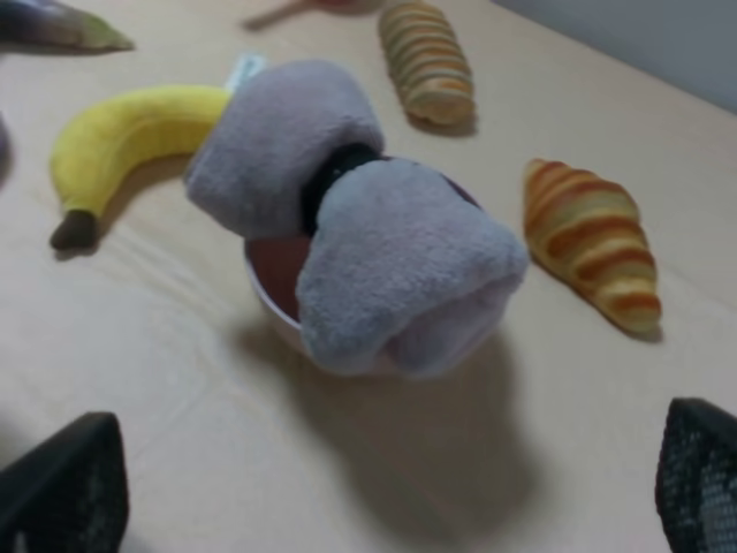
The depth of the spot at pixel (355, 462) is 385 mm.
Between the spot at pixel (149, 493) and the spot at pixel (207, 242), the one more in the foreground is the spot at pixel (149, 493).
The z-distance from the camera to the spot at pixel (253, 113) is 344 mm.
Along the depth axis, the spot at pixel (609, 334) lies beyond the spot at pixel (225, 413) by 60 mm.
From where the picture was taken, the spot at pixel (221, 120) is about 356 mm away.
